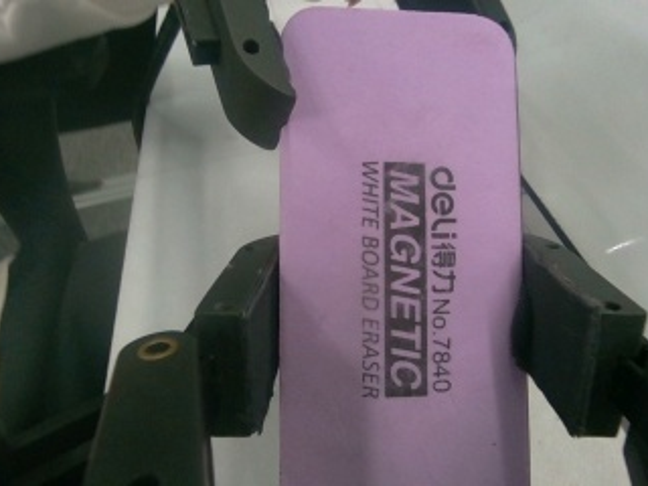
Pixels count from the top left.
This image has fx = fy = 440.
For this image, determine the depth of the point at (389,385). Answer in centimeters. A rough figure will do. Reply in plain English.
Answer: The range from the camera to the point at (389,385) is 8 centimeters.
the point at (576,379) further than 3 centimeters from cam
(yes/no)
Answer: Yes.
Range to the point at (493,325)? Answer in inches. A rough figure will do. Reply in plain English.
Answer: The point at (493,325) is at a depth of 3 inches.
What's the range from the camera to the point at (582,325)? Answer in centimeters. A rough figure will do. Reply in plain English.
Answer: The distance between the lens and the point at (582,325) is 7 centimeters.
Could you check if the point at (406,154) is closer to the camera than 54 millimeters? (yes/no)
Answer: No.
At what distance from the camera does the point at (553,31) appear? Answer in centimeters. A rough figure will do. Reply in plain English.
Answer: The camera sees the point at (553,31) at a depth of 33 centimeters.
